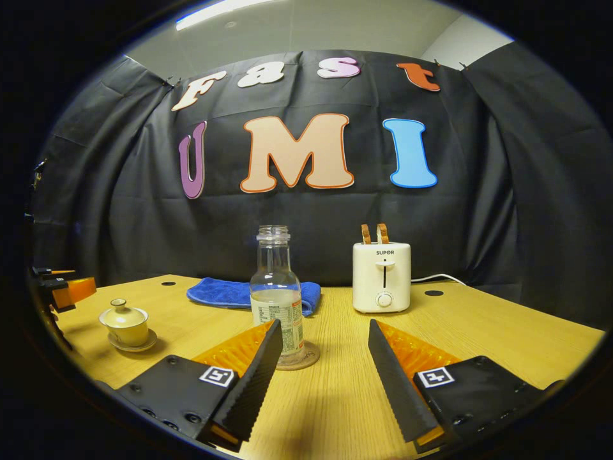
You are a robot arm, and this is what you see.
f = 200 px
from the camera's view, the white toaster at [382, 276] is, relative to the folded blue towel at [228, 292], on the right.
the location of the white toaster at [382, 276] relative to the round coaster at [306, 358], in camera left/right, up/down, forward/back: 0.14 meters right, 0.10 meters up and 0.17 meters forward
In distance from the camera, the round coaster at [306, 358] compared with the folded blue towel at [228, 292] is closer.
